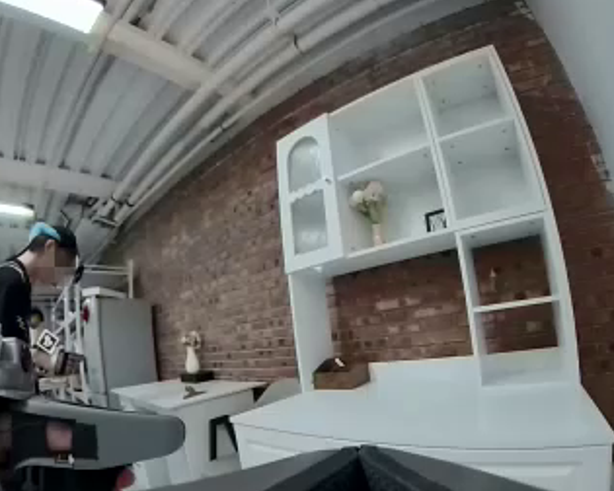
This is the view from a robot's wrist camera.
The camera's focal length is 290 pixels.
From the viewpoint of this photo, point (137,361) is 2.6 m away.
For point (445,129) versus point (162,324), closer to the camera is point (445,129).
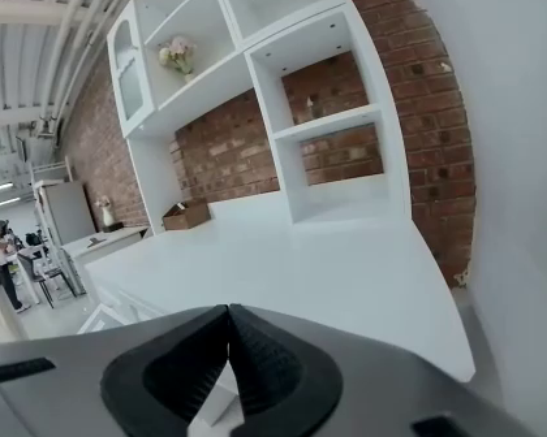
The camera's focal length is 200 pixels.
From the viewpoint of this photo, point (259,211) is 0.8 m away.
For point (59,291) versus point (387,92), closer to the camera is point (387,92).
